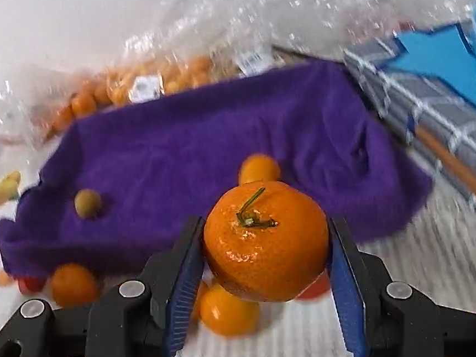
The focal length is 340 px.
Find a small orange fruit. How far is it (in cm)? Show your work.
Position in the image: (266, 240)
Edges: (203, 241), (328, 241)
Size in the image = 328 - 203 = 125 px
Real size ~ 3.8 cm
Depth = focal length * real size / size in the image = 340 * 3.8 / 125 = 10.3 cm
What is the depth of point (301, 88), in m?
0.352
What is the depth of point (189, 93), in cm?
37.9
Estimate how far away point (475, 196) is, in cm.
20.2
